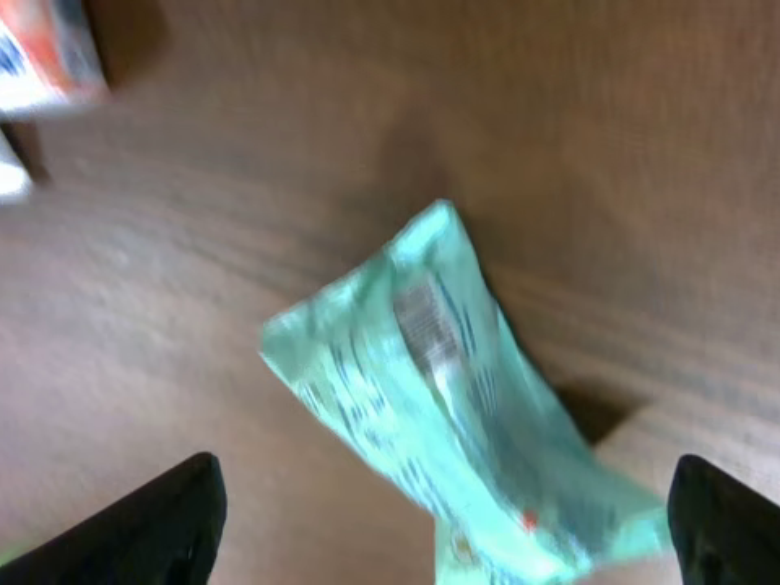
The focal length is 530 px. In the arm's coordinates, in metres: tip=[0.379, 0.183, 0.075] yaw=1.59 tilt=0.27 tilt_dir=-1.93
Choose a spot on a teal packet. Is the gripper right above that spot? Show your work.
Teal packet: at (446, 424)
Spot straight below the gripper: (471, 404)
Offset right in the image ~ -0.006 m
Offset up in the image ~ -0.005 m
Image right, in the arm's axes = (cos(yaw), sin(yaw)) = (cos(1.59), sin(1.59)) = (-0.019, 1.000)
Image up, in the arm's axes = (-sin(yaw), cos(yaw)) = (-1.000, -0.019)
Move = offset right * image right + offset up * image up = -0.006 * (-0.019, 1.000) + (-0.005) * (-1.000, -0.019) = (0.005, -0.006) m
New position = tip + move = (0.379, 0.183) + (0.005, -0.006) = (0.384, 0.177) m
Length of the move = sqrt(0.005**2 + (-0.006)**2) = 0.008 m
Lined up (within 0.02 m)? 0.008 < 0.02, so yes
